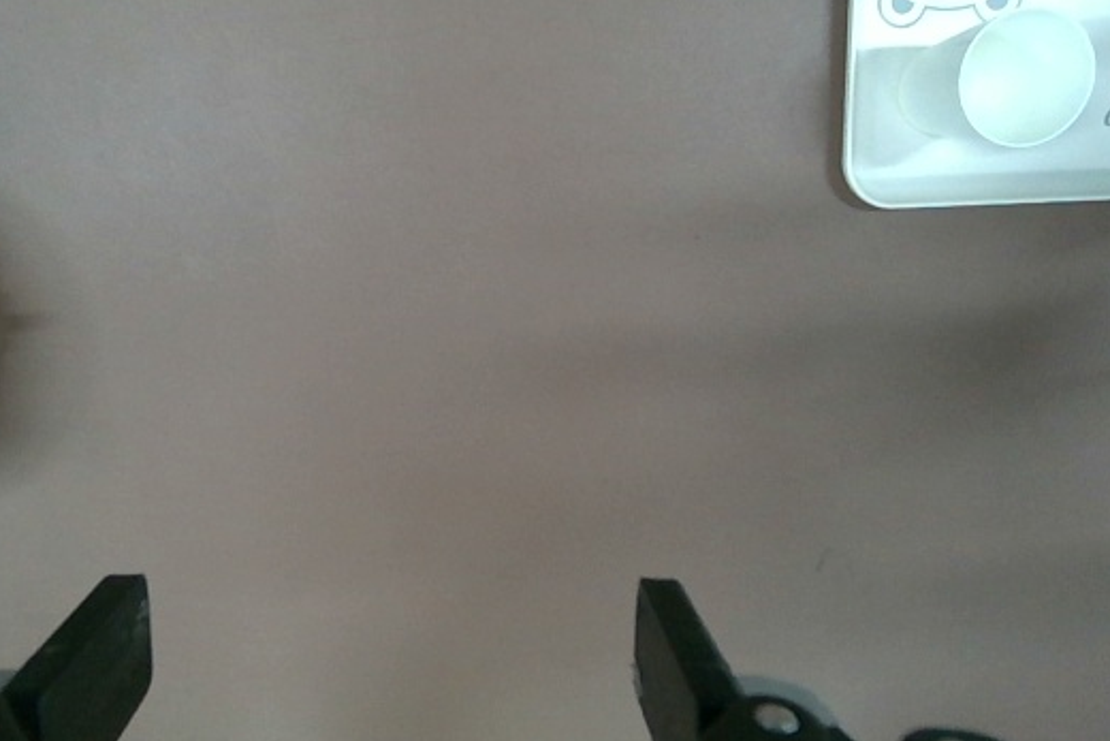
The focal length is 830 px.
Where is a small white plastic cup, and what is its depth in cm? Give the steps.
Location: (1008, 82)
Endpoints: (977, 29), (1027, 147)
Size in the image = sqrt((1027 - 977)^2 + (147 - 29)^2) = 128 px
Real size: about 7.6 cm
Distance = focal length * real size / size in the image = 830 * 7.6 / 128 = 49.3 cm
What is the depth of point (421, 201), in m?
0.552
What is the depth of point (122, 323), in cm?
56.4
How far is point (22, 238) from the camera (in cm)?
55.3
